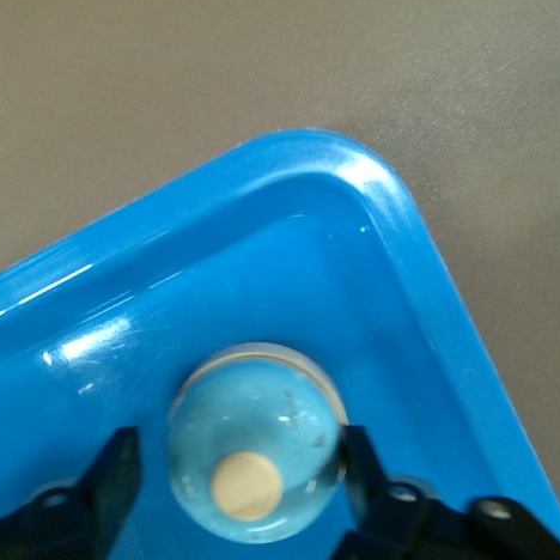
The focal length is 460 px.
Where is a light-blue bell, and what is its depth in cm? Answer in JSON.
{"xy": [257, 458], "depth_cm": 13.6}
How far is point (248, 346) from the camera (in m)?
0.168
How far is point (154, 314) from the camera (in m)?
0.174
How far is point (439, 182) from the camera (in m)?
0.165
